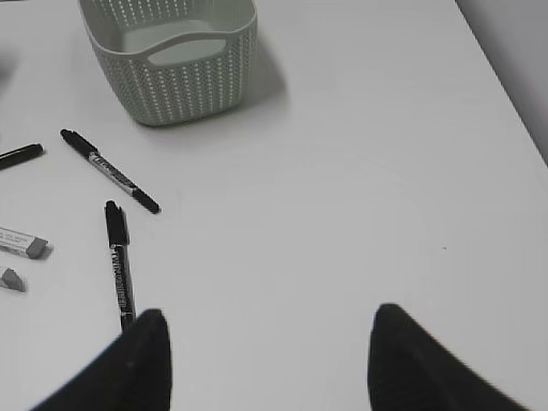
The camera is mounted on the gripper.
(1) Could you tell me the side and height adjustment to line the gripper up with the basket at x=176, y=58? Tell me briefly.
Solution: 81 mm to the left and 21 mm up, then it's aligned.
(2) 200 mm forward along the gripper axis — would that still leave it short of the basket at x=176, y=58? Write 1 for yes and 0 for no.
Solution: 1
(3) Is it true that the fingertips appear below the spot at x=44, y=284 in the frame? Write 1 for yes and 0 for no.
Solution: 1.
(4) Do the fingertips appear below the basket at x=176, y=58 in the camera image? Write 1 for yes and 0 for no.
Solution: 1.
